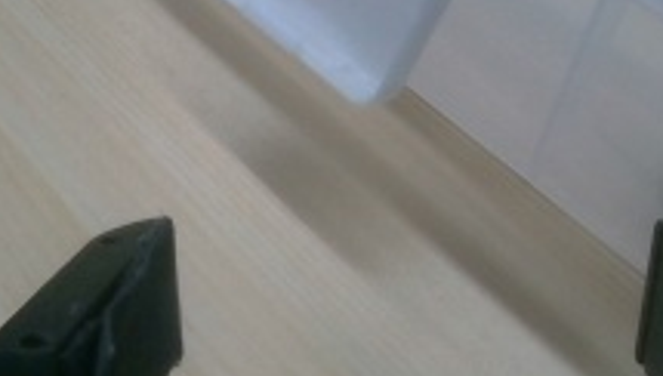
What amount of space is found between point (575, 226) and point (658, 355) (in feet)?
0.351

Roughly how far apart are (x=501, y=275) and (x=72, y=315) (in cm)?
14.2

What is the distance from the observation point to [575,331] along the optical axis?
183 mm

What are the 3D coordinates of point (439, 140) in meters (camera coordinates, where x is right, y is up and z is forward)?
(0.034, 0.015, 0.213)

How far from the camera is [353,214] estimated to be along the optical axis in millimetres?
202

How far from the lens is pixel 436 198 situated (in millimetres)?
203

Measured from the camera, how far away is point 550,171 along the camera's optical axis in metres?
0.205

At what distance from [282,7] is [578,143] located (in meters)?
0.103

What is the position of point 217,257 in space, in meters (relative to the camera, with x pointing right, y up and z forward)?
(-0.033, -0.020, 0.197)

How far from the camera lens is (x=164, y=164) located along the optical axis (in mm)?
212

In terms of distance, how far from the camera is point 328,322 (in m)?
0.187

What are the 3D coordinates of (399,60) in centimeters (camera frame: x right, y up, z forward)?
(1.5, 2.8, 14.9)

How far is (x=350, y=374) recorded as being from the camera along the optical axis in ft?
0.589

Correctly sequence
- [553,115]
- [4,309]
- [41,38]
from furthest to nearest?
[41,38]
[553,115]
[4,309]

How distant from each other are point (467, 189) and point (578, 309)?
0.048 m

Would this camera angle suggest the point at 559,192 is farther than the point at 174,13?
No

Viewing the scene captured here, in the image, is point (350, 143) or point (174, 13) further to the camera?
point (174, 13)

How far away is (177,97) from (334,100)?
0.171 feet

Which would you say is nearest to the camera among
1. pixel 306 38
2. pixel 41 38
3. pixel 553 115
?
pixel 306 38

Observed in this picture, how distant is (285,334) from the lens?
185 mm

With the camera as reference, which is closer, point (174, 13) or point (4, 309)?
point (4, 309)

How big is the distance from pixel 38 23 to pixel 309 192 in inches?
4.70

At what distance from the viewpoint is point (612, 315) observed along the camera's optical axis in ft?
0.605
